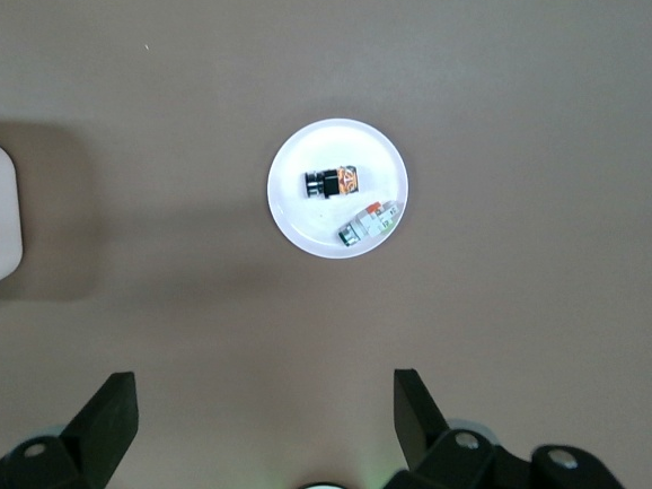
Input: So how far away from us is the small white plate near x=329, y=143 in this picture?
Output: 0.578 m.
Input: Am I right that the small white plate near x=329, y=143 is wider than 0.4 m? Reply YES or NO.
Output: NO.
